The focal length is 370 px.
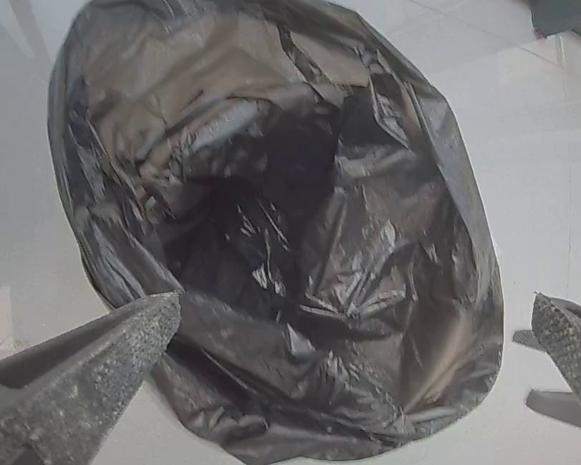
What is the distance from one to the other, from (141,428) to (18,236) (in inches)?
9.86

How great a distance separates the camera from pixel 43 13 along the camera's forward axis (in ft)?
1.025

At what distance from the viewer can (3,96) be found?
315 mm

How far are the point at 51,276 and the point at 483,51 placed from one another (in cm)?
74.9

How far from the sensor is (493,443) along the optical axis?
0.730 metres

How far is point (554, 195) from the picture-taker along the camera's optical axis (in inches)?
28.69

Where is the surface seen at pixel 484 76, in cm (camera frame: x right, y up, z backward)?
(36.0, 27.5, -58.6)

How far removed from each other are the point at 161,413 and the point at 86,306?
15.3 centimetres

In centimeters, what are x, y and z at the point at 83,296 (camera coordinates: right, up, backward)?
(-21.5, -7.6, -38.2)

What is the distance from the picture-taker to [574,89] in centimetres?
75.3

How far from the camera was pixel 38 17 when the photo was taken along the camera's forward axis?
0.311 m

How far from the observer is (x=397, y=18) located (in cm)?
49.0

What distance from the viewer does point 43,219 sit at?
35.4 centimetres

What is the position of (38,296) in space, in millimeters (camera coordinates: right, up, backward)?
(-258, -78, -363)

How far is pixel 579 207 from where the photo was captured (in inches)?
31.29

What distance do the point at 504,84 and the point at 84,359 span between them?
0.776 m
